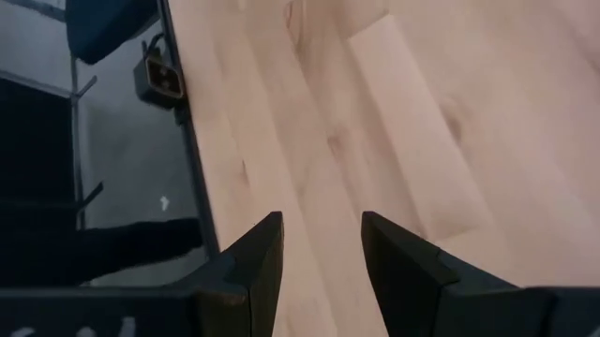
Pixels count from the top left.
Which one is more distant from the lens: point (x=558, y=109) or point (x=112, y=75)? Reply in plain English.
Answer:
point (x=112, y=75)
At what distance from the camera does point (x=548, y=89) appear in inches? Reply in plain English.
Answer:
It's about 7.8 in away.
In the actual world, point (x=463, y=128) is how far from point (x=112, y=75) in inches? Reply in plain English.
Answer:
Estimated: 90.4 in.
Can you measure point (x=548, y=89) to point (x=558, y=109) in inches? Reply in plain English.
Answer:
That's roughly 0.6 in.
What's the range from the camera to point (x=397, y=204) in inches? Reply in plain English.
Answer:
Close to 9.3 in.
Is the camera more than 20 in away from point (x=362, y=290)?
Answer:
No
